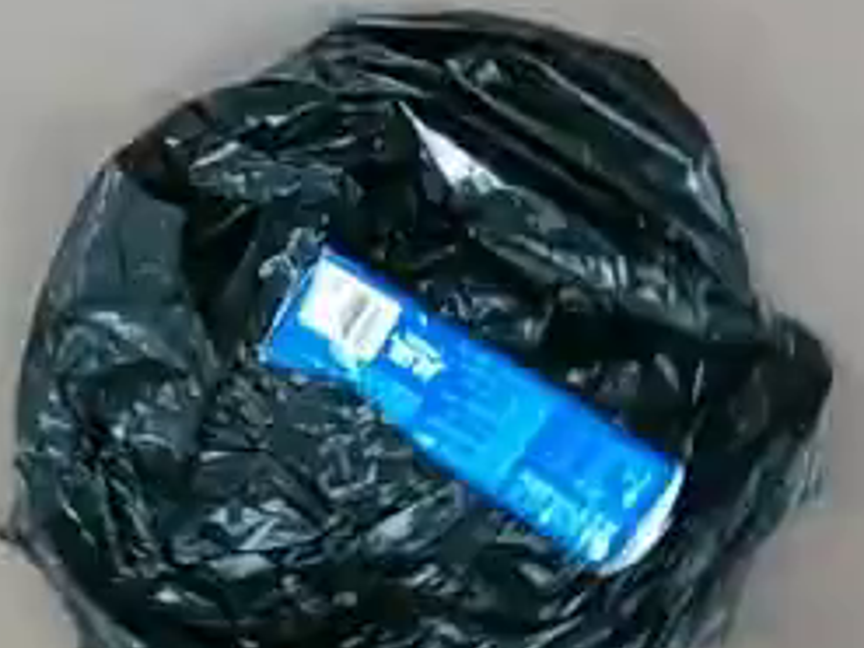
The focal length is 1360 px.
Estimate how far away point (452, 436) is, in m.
0.561
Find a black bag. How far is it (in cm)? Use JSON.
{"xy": [337, 642], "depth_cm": 64.2}
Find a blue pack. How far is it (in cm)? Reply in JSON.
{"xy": [508, 432], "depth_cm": 56.4}
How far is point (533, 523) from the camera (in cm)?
57.7
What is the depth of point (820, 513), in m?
0.649
